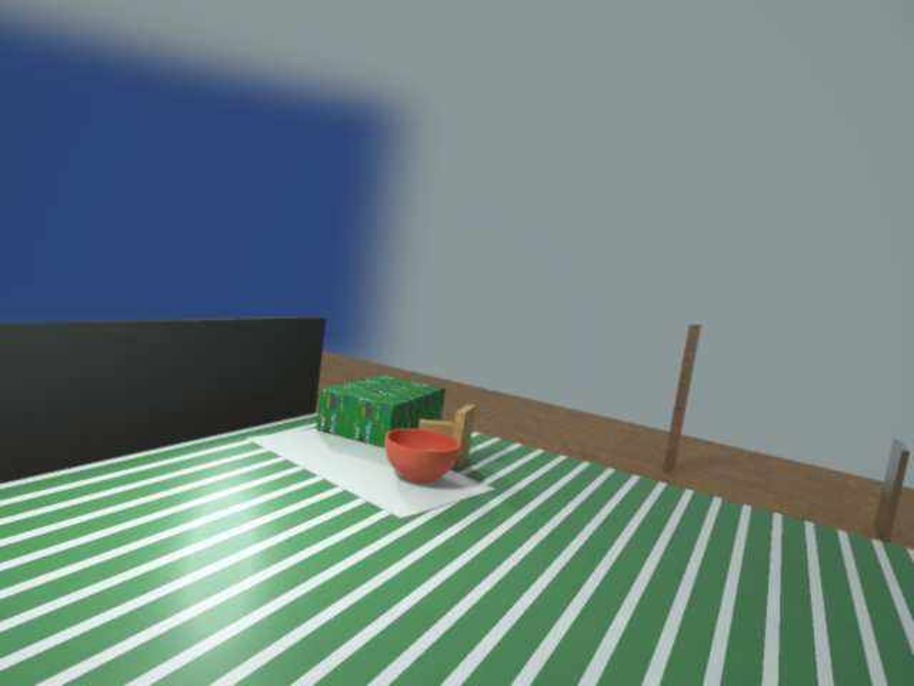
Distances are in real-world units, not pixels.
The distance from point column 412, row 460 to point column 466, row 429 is 17.6 cm.
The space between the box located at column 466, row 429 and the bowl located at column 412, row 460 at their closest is 2.9 cm.
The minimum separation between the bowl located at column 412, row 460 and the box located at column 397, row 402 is 8.2 cm.
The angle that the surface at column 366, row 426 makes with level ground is 90 deg.
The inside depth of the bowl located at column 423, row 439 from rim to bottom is 5.8 cm.
